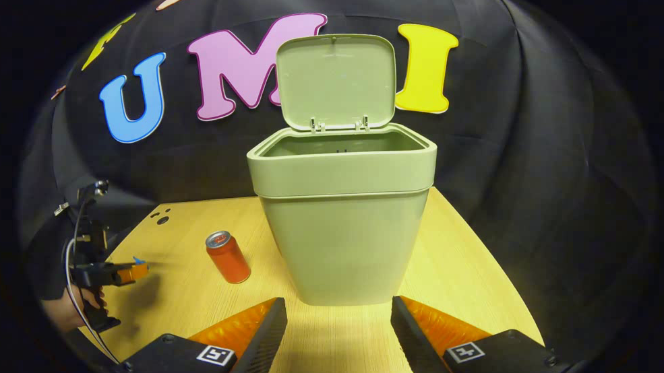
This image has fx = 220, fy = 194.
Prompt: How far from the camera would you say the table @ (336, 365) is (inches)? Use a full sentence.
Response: Relative to the camera, the table @ (336, 365) sits at a depth of 7.9 in.

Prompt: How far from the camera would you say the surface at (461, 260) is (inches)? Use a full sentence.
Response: Relative to the camera, the surface at (461, 260) sits at a depth of 14.3 in.

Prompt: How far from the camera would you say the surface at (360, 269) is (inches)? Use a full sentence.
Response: Relative to the camera, the surface at (360, 269) sits at a depth of 9.9 in.

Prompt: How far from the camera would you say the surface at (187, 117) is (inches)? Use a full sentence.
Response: Relative to the camera, the surface at (187, 117) sits at a depth of 18.5 in.

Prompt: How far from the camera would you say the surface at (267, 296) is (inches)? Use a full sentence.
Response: Relative to the camera, the surface at (267, 296) sits at a depth of 13.3 in.

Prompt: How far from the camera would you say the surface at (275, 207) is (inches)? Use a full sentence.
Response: Relative to the camera, the surface at (275, 207) sits at a depth of 8.2 in.

